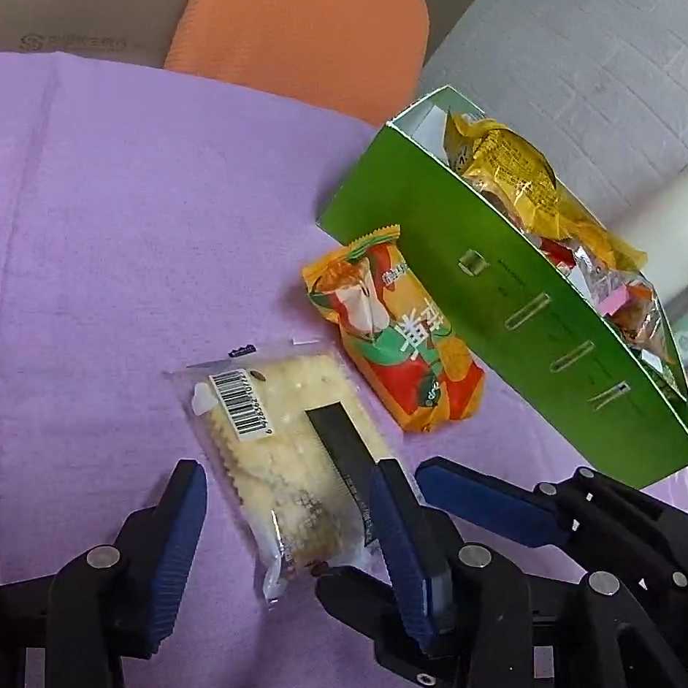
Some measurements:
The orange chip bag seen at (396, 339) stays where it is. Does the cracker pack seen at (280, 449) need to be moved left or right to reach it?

right

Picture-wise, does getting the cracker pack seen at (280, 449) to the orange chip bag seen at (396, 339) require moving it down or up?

up

